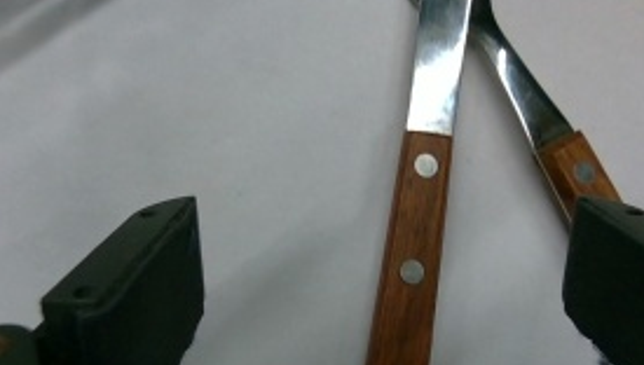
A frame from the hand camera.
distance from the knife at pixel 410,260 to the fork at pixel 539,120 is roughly five centimetres
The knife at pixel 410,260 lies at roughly thirteen centimetres from the camera.
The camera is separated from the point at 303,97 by fourteen centimetres.
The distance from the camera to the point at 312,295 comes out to thirteen centimetres.
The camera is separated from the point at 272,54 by fifteen centimetres.
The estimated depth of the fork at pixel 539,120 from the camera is fourteen centimetres.
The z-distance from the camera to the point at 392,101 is fifteen centimetres.
